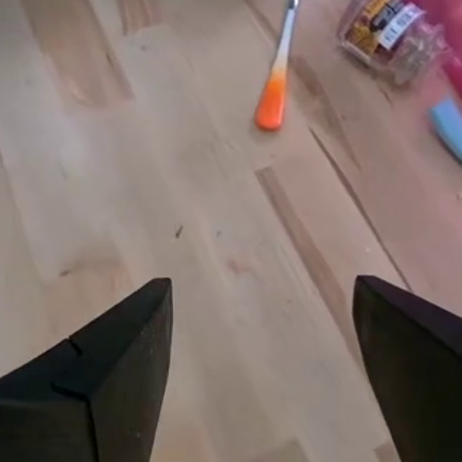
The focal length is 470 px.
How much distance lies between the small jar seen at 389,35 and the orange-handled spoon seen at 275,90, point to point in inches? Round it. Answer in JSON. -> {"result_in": 3}
